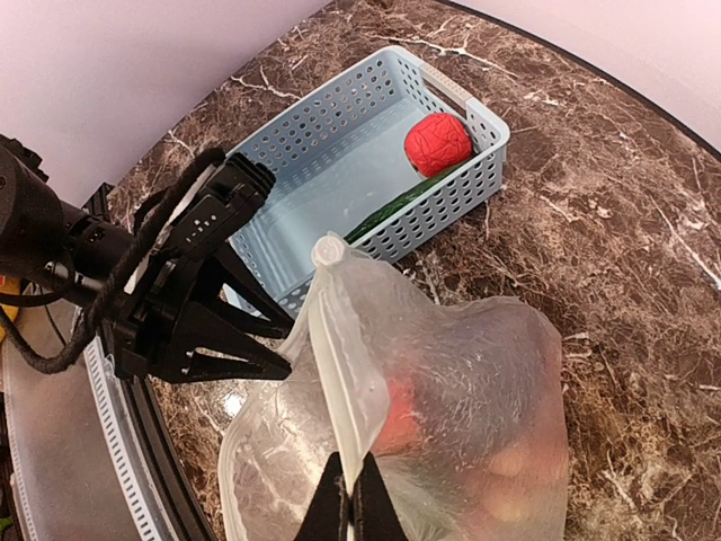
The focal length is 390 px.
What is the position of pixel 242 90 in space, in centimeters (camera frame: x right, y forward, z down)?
(-19.2, 62.0, -32.2)

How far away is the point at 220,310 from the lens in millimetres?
244

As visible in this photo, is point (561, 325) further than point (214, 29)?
No

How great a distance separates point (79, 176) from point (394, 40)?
679mm

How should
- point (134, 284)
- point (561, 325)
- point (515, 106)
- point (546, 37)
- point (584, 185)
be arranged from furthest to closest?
point (546, 37) → point (515, 106) → point (584, 185) → point (561, 325) → point (134, 284)

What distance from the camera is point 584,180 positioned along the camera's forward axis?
34.3 cm

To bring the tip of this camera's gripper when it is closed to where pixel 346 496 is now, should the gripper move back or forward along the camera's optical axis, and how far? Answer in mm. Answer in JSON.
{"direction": "back", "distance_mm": 22}

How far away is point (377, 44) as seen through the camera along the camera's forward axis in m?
0.538

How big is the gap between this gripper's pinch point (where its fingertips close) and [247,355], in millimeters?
131

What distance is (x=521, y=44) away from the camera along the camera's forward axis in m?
0.439

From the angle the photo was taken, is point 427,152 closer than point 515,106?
Yes

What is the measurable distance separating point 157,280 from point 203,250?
34 mm

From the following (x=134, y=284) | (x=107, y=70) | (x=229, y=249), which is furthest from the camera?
(x=107, y=70)

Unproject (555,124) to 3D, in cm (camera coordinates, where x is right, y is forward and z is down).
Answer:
(23.5, 37.7, -16.8)

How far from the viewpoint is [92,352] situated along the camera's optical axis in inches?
20.25

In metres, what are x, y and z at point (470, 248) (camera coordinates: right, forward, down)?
(0.117, 0.364, -0.022)

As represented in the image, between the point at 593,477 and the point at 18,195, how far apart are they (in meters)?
0.419

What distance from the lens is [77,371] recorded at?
1.694ft

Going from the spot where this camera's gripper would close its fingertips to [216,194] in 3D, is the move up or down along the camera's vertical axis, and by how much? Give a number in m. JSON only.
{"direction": "up", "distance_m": 0.084}

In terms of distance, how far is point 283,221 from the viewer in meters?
0.457

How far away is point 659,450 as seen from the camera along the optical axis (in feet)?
0.753

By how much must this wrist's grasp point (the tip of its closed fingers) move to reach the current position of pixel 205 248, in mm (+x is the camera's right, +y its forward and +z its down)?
(-68, 78, -63)

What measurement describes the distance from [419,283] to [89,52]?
67.8 cm

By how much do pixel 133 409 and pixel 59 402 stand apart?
0.743 feet

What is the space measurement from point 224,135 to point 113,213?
0.909 feet

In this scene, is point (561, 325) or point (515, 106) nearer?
point (561, 325)

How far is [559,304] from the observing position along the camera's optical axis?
31.2cm
